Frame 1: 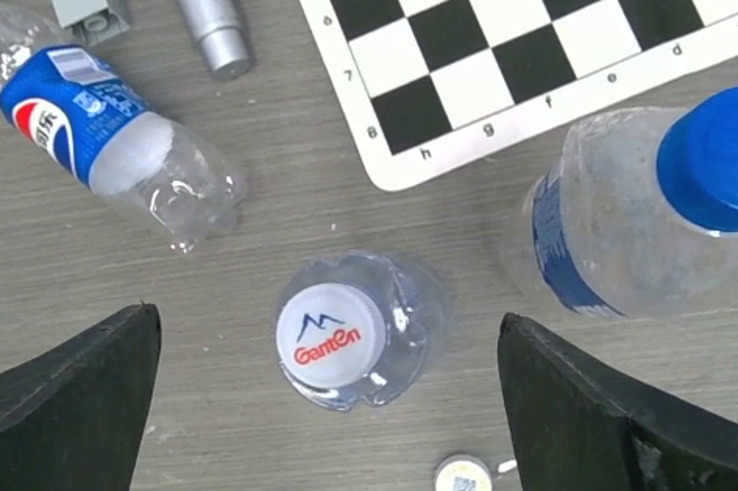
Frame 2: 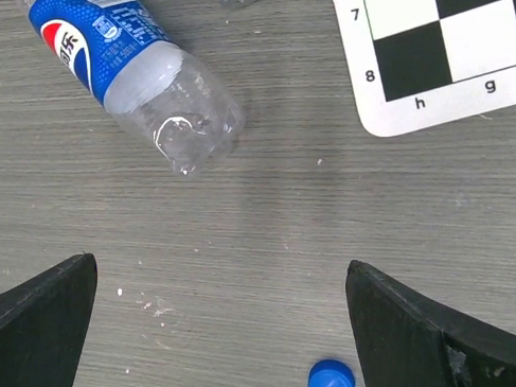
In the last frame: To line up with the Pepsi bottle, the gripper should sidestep left.
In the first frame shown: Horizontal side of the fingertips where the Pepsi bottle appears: left
